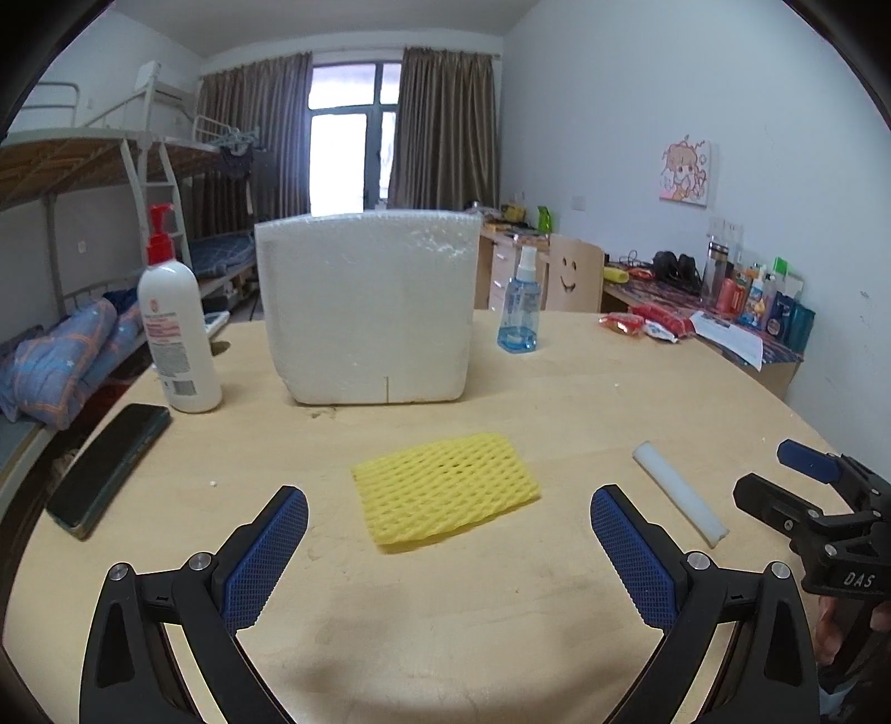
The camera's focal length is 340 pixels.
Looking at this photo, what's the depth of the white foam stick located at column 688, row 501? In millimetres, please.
about 197 mm
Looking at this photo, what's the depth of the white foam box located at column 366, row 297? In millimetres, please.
about 248 mm
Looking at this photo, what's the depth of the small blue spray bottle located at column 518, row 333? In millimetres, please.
about 404 mm
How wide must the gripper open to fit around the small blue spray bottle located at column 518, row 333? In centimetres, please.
about 4.2 cm
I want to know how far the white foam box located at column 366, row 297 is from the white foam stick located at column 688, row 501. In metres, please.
about 0.287 m
